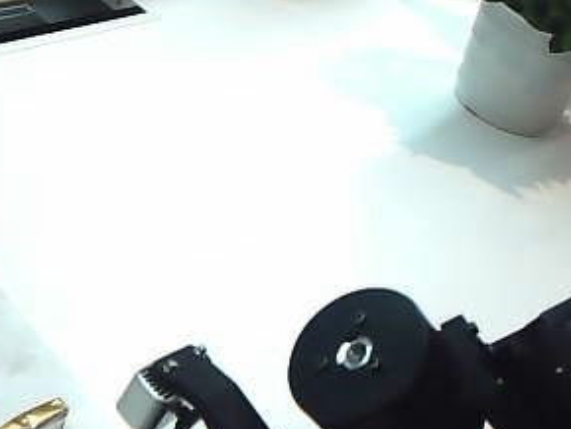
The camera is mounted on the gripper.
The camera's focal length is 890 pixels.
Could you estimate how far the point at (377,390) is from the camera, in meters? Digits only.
0.352
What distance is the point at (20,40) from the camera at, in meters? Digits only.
0.838
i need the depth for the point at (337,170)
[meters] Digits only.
0.855
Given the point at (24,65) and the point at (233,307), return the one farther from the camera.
point at (24,65)
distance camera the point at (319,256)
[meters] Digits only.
0.745
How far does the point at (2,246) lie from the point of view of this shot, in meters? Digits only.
0.627
